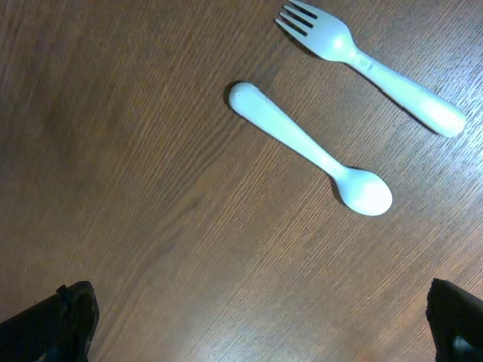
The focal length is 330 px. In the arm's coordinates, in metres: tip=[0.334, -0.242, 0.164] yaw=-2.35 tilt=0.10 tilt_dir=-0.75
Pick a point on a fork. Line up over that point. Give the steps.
Fork: at (322, 33)
Going straight down, the gripper lands at: (255, 152)
Gap right in the picture ≈ 0.044 m
Gap up in the picture ≈ 0.086 m
Picture right, in the arm's axes = (cos(yaw), sin(yaw)) = (cos(-2.35), sin(-2.35)) = (-0.703, -0.711)
Picture up, in the arm's axes = (-sin(yaw), cos(yaw)) = (0.711, -0.703)
Move = gap right · picture right + gap up · picture up = 0.044 · (-0.703, -0.711) + 0.086 · (0.711, -0.703) = (0.030, -0.092) m
Goal = tip + move = (0.334, -0.242) + (0.030, -0.092) = (0.364, -0.334) m
Length of the move = √(0.030² + (-0.092)²) = 0.097 m
Lined up before the move (within 0.02 m)? 0.097 ≥ 0.02, so no
